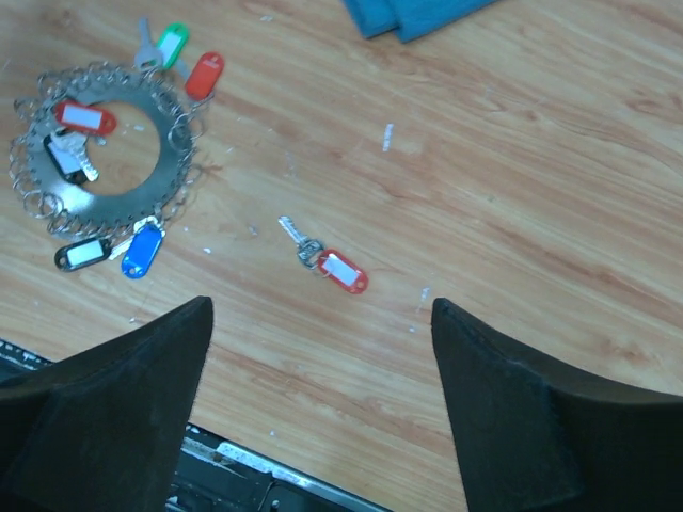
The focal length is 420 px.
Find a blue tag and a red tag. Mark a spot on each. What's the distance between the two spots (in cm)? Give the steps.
Blue tag: at (145, 244), depth ~ 35.2 cm
Red tag: at (205, 75), depth ~ 36.6 cm
Gap in the image plane ~ 15.8 cm
Depth gap = 36.6 - 35.2 = 1.4 cm
Distance = sqrt(gap in the image plane**2 + depth gap**2) = sqrt(15.8**2 + 1.4**2) = 15.9 cm
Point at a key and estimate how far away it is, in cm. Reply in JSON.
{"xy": [310, 248], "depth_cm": 36.0}
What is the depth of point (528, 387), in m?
0.075
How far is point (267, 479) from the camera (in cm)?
34.4
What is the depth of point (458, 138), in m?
0.374
